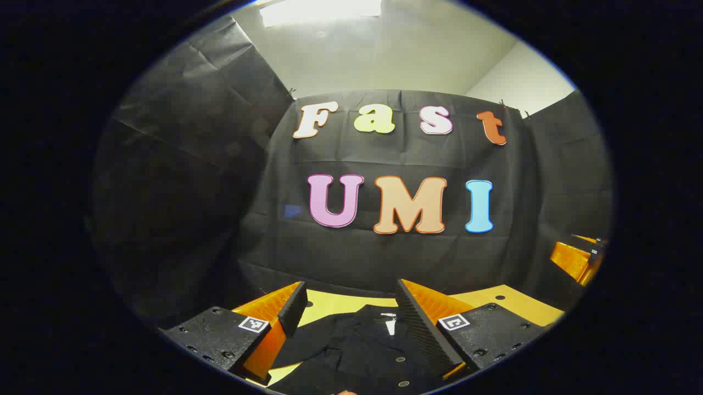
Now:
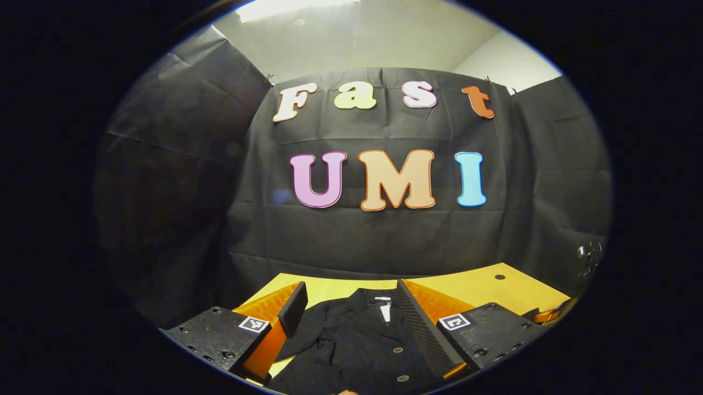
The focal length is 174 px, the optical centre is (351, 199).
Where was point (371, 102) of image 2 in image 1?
[390, 126]
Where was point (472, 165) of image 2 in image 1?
[481, 193]
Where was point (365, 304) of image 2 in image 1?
[371, 318]
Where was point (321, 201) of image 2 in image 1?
[335, 221]
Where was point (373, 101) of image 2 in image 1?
[392, 125]
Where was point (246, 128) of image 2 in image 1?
[266, 141]
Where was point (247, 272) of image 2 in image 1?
[254, 282]
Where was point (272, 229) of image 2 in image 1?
[284, 242]
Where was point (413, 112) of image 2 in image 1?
[429, 138]
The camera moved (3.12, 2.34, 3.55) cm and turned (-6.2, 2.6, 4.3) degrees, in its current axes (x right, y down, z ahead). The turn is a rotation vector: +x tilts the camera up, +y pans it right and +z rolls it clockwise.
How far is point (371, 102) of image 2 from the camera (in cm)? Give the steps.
Match in image 1: (390, 126)
Lens distortion: too large to triangulate
Estimated depth ~ 76.3 cm
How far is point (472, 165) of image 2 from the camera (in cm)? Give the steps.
Match in image 1: (481, 193)
Lens distortion: too large to triangulate
Estimated depth ~ 66.3 cm
